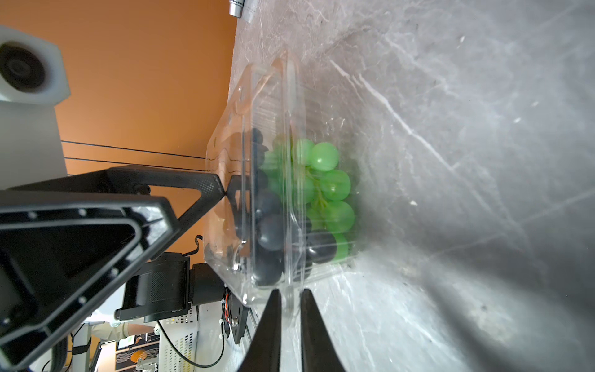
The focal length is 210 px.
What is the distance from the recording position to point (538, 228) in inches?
2.74

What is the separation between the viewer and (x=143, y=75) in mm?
509

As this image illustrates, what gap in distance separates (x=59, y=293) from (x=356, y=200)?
154 mm

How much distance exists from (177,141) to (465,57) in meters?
0.625

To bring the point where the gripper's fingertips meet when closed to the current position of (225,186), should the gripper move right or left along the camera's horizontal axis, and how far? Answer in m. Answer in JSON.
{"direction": "left", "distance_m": 0.048}

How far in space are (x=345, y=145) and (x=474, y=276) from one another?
97mm

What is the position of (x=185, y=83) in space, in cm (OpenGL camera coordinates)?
(-27.5, 24.0, -54.5)

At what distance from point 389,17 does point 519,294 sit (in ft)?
0.464

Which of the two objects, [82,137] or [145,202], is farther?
[82,137]

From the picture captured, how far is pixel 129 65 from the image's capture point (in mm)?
494

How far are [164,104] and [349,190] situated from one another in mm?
577

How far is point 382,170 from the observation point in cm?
12.4

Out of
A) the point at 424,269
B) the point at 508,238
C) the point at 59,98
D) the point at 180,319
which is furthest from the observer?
the point at 180,319

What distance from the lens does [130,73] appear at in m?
0.498

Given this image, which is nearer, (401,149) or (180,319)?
(401,149)

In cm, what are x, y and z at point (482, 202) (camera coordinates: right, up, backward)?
(7.6, -0.8, -8.3)

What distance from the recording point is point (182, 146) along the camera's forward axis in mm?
585

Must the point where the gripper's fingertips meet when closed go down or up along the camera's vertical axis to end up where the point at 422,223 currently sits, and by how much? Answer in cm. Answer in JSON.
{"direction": "up", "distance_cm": 3.2}

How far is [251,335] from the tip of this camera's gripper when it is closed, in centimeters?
24.7

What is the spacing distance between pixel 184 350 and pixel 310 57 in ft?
2.779

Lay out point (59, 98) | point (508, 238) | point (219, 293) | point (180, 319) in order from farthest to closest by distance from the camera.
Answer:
point (180, 319)
point (219, 293)
point (59, 98)
point (508, 238)

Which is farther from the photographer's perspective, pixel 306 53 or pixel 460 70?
pixel 306 53

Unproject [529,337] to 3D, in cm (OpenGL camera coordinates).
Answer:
(8.0, -4.8, -7.0)

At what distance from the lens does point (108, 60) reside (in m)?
0.477

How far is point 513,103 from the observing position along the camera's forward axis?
7.7 centimetres

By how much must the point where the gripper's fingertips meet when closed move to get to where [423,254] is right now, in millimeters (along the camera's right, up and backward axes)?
(63, 18, -5)

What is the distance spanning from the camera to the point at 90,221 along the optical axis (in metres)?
0.082
